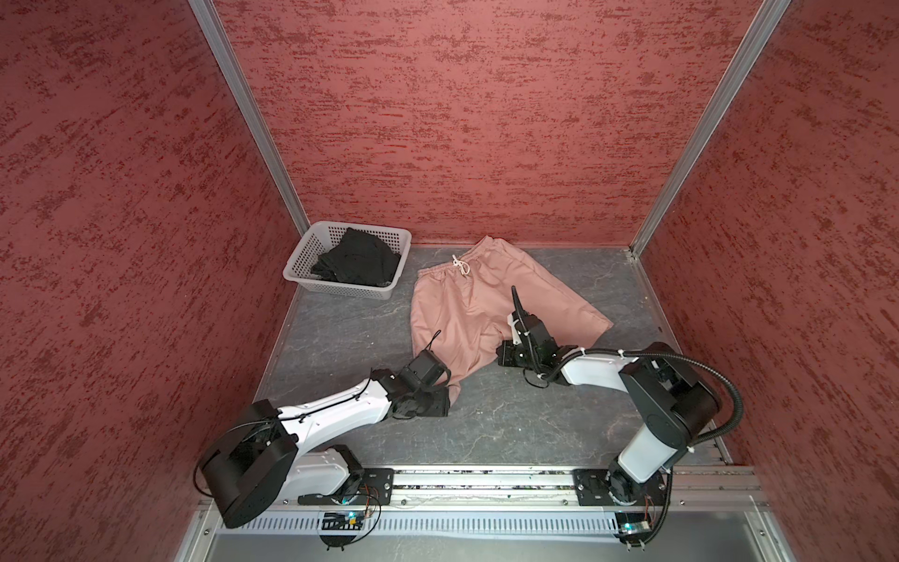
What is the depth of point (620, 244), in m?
1.25
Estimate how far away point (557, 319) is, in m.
1.03
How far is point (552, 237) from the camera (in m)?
1.24
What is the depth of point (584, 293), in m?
1.11
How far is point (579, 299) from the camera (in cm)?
107.7
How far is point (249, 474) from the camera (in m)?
0.41
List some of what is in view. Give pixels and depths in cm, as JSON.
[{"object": "white plastic basket", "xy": [317, 238], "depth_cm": 116.0}, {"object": "black shorts", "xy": [349, 260], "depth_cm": 108.0}]
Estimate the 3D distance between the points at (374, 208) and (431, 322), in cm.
43.9
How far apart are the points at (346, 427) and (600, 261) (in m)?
1.00
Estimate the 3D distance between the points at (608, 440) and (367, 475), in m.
0.58
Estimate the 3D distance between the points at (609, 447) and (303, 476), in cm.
67.9
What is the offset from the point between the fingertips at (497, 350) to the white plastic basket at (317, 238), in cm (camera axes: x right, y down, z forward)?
-59.3, -34.1, 20.6
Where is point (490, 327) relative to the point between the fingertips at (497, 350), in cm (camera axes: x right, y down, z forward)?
-1.7, -6.0, 3.1
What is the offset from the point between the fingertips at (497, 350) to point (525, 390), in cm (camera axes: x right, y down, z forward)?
6.9, 9.7, -5.1
